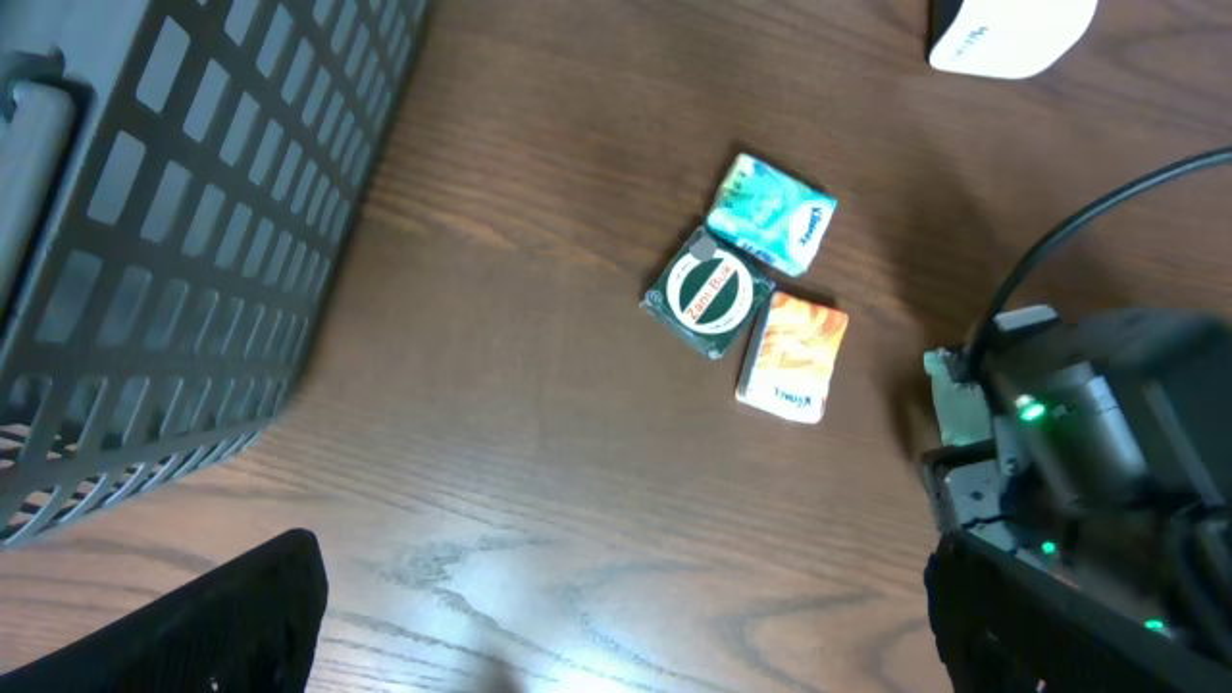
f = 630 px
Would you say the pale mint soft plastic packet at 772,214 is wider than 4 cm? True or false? True.
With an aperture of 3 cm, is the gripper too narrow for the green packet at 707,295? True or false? True.
